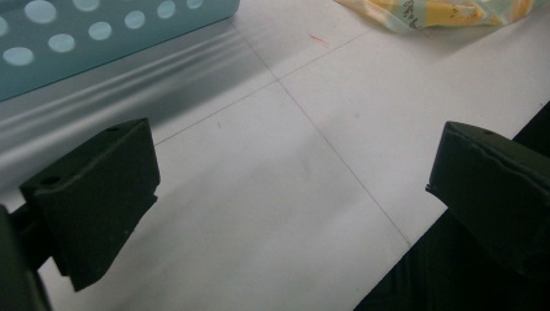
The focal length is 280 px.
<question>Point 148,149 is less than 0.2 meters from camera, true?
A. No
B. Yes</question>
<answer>B.</answer>
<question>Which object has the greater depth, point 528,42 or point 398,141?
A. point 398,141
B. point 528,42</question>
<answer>B.</answer>
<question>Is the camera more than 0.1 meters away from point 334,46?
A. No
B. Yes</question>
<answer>B.</answer>
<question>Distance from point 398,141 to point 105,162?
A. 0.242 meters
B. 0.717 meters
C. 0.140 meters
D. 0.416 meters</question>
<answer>C.</answer>
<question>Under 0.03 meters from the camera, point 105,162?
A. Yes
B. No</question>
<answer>B.</answer>
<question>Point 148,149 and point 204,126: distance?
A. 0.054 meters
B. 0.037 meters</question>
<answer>A.</answer>
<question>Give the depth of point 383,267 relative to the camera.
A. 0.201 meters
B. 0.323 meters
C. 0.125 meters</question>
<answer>C.</answer>
